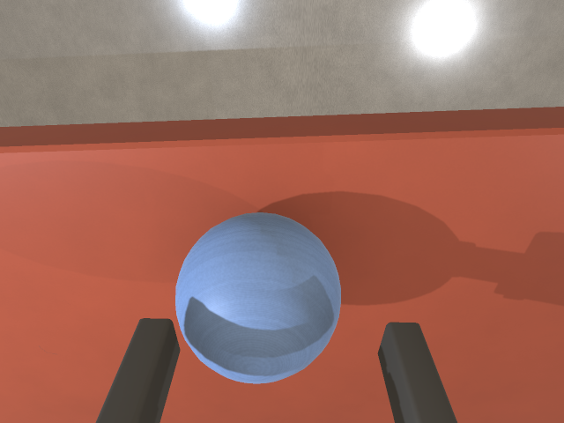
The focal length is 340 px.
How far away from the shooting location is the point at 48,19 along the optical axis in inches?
32.76

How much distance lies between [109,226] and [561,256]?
0.217 m

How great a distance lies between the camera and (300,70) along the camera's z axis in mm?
890

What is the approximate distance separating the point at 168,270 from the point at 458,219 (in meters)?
0.142

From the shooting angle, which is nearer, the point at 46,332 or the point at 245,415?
the point at 46,332

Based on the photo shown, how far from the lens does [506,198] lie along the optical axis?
0.478ft

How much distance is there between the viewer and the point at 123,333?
0.202 m

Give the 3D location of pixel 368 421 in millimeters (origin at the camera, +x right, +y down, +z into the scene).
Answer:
(67, 161, 258)

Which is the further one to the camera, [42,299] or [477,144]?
[42,299]

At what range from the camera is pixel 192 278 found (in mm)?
112

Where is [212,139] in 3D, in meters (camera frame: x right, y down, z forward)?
(-0.028, -0.029, 0.135)

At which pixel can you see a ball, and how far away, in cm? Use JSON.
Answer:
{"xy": [258, 298], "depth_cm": 10.3}

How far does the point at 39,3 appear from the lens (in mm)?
814

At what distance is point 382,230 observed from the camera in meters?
0.156

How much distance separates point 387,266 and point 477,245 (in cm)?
4.3

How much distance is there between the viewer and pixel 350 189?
0.144m

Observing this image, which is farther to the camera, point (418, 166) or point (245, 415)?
point (245, 415)

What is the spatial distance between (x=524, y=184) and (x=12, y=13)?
113.0 cm
